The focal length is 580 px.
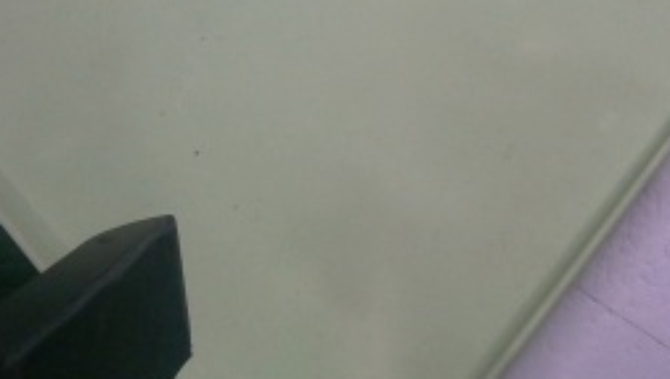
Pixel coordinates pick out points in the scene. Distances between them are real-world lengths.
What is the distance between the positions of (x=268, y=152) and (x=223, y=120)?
2.8cm

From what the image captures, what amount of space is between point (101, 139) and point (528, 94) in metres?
0.178

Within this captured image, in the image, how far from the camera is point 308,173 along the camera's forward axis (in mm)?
221

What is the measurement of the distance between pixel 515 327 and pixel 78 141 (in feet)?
0.651

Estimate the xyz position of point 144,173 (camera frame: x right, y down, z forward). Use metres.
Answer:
(-0.075, -0.006, 0.244)

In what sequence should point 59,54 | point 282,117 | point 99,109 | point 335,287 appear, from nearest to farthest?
point 335,287, point 282,117, point 99,109, point 59,54

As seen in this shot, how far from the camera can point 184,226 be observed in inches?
8.89

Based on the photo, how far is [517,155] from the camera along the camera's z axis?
0.654ft

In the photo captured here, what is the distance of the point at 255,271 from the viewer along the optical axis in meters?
0.207

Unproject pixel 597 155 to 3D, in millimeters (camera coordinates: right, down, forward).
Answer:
(91, -12, 190)

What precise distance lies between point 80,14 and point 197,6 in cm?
6.5

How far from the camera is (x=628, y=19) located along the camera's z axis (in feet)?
0.699

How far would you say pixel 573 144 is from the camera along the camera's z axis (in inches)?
7.66

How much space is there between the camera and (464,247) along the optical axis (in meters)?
0.188

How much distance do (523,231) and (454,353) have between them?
0.152 ft

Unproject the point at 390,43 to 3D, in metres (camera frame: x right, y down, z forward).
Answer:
(0.024, -0.061, 0.242)

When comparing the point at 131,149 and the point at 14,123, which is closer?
the point at 131,149

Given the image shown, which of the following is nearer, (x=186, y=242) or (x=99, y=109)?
(x=186, y=242)

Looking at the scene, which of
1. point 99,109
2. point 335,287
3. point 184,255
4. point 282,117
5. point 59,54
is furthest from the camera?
point 59,54

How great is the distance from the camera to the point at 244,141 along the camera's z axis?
0.781 feet

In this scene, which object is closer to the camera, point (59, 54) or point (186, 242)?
point (186, 242)

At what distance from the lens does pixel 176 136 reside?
0.818 ft

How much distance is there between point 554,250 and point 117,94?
0.201 metres
